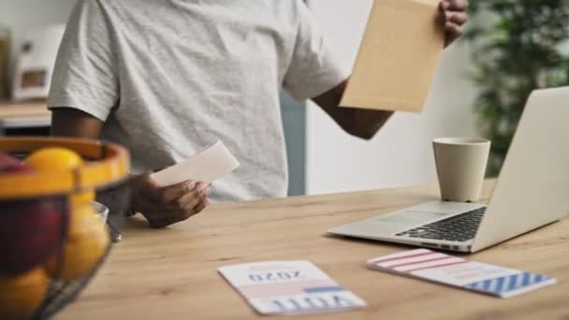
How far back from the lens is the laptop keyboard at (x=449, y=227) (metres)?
1.59
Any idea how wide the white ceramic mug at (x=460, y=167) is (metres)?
0.09
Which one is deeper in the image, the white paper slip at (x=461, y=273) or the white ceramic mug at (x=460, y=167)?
white ceramic mug
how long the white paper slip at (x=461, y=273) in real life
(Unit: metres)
0.21
